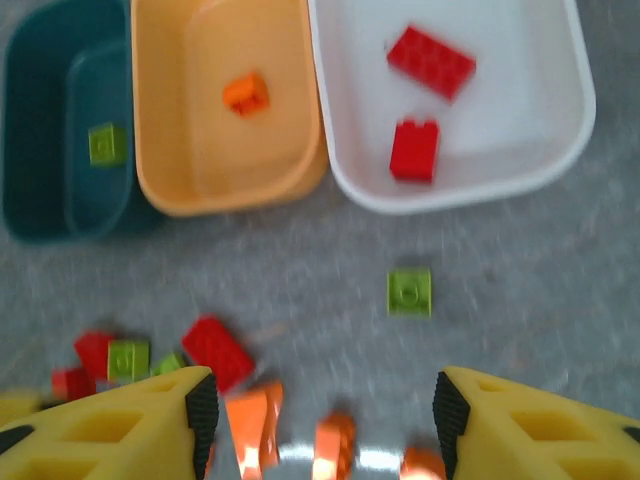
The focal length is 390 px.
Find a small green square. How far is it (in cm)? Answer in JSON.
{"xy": [410, 284], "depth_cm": 28.9}
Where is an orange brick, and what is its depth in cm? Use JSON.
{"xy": [245, 95], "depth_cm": 33.7}
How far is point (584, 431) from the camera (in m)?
0.063
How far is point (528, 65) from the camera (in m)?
0.291
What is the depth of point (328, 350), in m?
0.326
